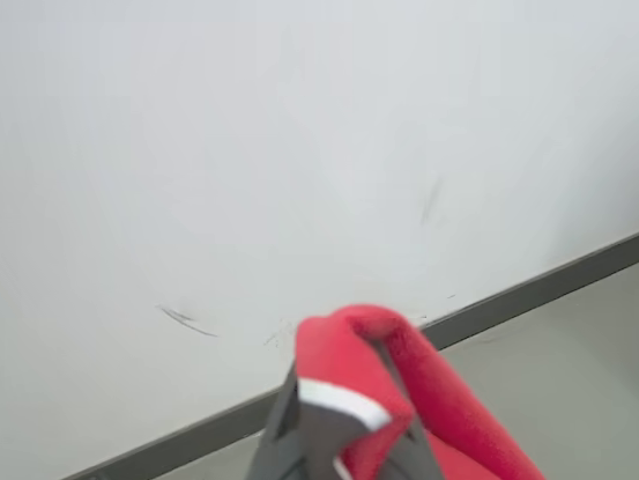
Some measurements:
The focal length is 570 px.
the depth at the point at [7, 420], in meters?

0.542 m

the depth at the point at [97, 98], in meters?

0.453 m

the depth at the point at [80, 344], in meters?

0.535 m

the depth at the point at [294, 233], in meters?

0.558 m

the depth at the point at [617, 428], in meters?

0.547 m

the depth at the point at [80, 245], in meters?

0.496 m

